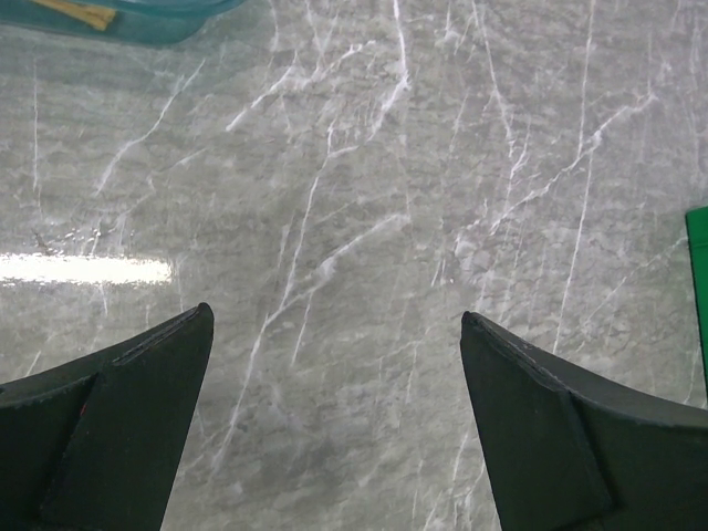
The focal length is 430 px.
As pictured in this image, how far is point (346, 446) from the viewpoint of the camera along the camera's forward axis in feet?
1.103

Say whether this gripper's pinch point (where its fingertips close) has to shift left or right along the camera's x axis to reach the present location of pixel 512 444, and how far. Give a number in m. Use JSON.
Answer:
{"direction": "right", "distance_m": 0.044}

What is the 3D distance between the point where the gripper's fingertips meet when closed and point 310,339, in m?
0.192

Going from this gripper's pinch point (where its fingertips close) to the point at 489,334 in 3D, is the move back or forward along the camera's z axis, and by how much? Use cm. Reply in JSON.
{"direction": "back", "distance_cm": 2.8}

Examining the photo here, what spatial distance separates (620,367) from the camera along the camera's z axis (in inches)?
18.62

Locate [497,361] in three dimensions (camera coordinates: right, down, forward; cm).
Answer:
(3.8, 2.4, 11.2)

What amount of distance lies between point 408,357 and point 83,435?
308mm

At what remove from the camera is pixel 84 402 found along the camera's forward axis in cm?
8.0

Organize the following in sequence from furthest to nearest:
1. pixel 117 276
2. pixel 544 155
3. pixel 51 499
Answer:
pixel 544 155, pixel 117 276, pixel 51 499

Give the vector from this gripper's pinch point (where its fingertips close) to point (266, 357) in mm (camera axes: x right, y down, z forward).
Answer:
(-58, 48, 170)

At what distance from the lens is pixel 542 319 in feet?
1.428

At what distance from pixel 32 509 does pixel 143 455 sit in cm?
3.2

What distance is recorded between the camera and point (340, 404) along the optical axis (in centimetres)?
33.8

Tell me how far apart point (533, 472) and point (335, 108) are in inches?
13.24

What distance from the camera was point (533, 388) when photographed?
8.9 centimetres

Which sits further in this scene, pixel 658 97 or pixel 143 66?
pixel 658 97

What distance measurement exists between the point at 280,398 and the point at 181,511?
0.095 meters

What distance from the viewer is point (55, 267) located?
27.3 cm

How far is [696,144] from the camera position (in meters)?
0.594

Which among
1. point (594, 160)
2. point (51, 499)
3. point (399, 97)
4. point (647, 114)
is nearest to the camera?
point (51, 499)

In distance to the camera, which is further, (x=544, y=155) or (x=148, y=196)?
(x=544, y=155)

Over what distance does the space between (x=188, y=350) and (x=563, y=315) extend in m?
0.418

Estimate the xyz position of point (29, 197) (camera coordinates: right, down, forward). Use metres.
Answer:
(-0.206, -0.045, 0.272)

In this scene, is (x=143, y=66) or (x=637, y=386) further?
(x=637, y=386)

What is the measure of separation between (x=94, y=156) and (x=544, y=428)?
314 millimetres

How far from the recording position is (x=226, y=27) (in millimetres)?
339

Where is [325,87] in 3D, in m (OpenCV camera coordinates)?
(-0.023, -0.154, 0.369)
